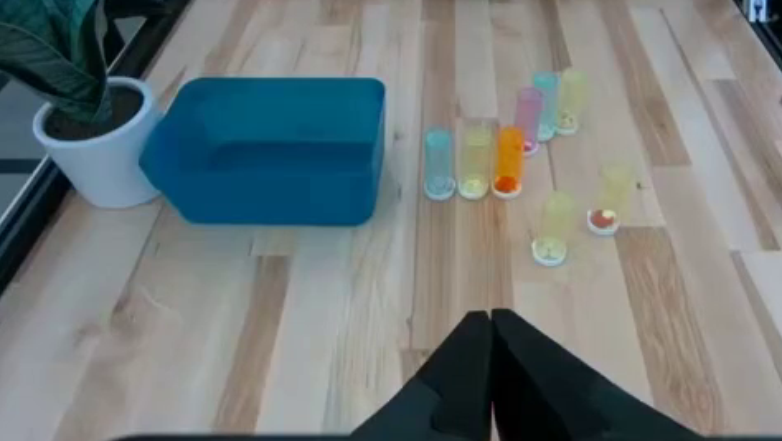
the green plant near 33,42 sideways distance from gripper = left 28.1 cm
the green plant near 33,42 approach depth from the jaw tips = 27.2 cm
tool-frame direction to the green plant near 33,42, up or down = up
